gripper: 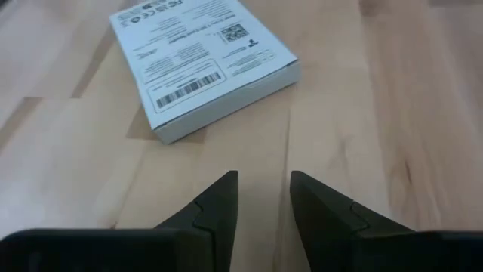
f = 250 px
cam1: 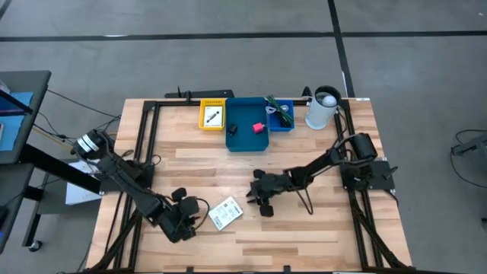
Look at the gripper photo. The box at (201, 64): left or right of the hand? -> left
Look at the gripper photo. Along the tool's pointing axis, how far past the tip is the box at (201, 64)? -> about 4cm
